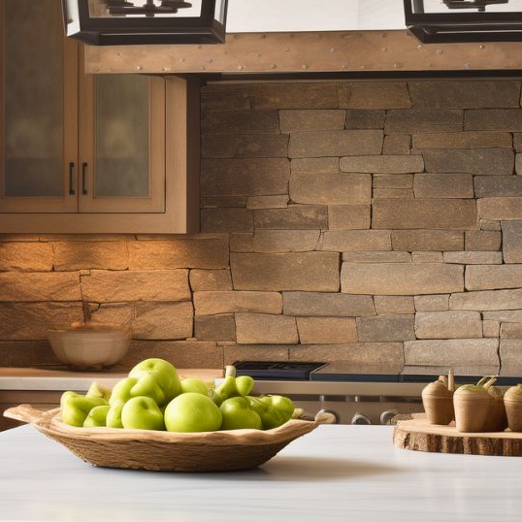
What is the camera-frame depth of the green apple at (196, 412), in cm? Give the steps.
Edges: (164, 412), (220, 412)
Physical size across the view ≈ 8.7 cm
Apparent size = 220 - 164 = 56 px
Focal length ≈ 1790 px
Depth = focal length · physical size / apparent size = 1790 · 8.7 / 56 = 278.1 cm
